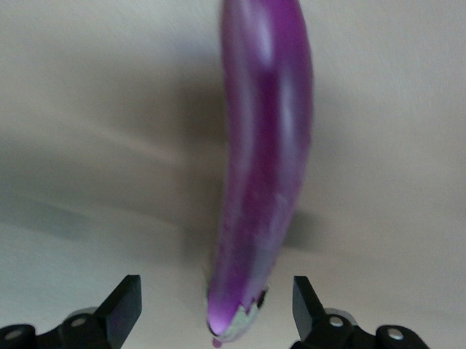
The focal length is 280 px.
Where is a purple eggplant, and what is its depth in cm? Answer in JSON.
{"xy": [266, 51], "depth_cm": 11.6}
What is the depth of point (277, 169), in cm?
13.7
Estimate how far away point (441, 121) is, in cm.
17.5
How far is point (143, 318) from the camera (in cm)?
22.6
